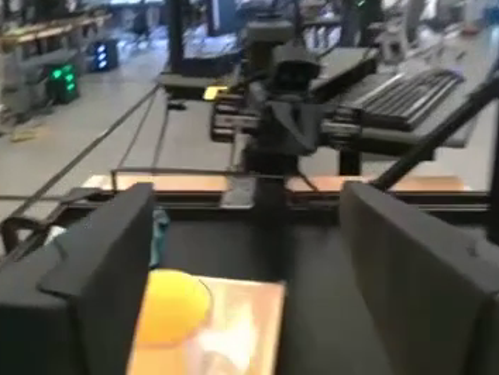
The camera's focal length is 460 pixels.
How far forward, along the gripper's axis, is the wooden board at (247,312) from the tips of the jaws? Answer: About 29.5 cm, forward only.
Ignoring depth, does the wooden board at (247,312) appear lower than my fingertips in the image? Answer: Yes.
